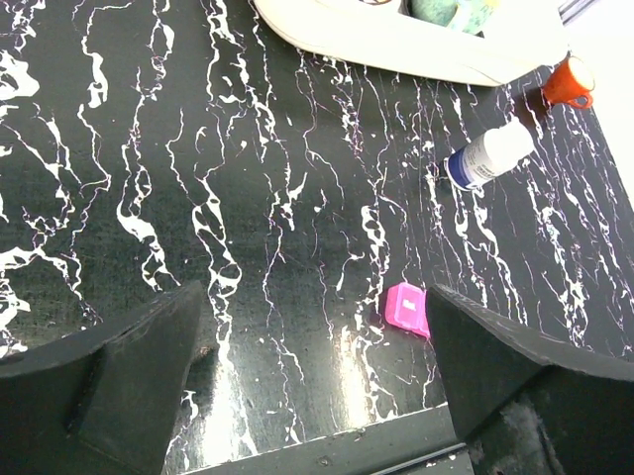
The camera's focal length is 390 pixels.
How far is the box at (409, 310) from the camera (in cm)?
37.2
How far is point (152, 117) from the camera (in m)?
0.32
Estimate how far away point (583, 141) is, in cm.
65.9
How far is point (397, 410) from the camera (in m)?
0.34
